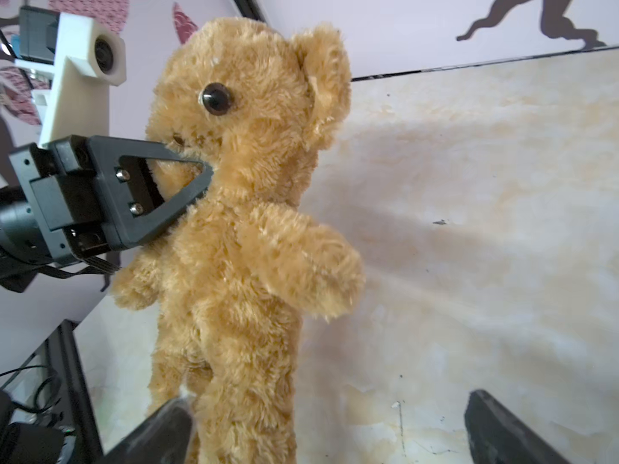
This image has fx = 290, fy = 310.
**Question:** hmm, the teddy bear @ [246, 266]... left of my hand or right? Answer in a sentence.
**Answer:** Relative to my fingers, the teddy bear @ [246, 266] is on my left.

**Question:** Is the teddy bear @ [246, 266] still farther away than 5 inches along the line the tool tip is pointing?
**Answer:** no

